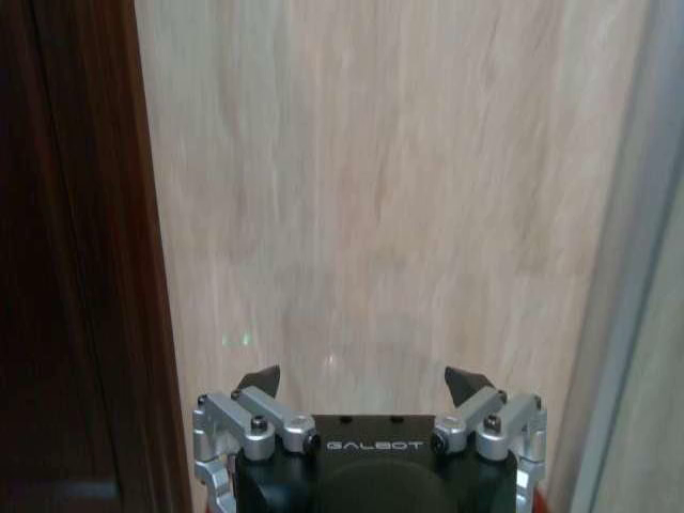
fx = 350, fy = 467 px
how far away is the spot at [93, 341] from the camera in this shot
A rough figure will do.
442 mm.
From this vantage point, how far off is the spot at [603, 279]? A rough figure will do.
376 mm.
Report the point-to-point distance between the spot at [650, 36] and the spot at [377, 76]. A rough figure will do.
256 mm.
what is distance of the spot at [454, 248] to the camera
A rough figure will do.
403 mm.
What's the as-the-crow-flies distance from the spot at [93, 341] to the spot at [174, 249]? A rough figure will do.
152 mm.
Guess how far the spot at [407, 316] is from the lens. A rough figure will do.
426 mm.
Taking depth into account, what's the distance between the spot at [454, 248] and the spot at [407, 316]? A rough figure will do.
84 mm.
